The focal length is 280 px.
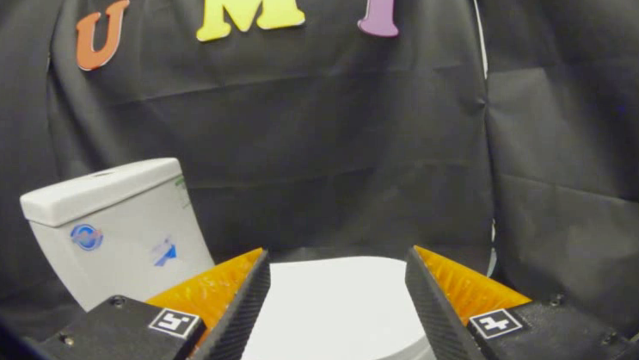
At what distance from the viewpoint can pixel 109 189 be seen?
0.332 metres

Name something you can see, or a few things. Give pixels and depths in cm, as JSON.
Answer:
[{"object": "white tank", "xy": [116, 232], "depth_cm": 33.7}]

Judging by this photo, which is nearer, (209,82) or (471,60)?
(471,60)

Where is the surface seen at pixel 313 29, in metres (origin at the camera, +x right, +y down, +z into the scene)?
(-0.032, -0.593, 0.831)

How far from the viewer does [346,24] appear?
824 millimetres

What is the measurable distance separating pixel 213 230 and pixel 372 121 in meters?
0.839

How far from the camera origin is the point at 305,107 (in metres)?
0.947

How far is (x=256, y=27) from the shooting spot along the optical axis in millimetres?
819

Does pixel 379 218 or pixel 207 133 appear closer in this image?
pixel 207 133

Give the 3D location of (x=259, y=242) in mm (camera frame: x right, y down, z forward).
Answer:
(-263, 316, 1165)

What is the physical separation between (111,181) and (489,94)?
1067mm

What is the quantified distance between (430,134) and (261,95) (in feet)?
2.130

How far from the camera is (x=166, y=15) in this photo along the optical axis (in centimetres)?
77.0

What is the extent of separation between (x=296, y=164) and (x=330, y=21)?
0.610 m

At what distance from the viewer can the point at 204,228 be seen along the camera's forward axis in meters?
1.123

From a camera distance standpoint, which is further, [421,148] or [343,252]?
[343,252]

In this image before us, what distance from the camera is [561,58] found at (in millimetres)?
417

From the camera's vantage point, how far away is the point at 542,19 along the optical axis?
0.416m
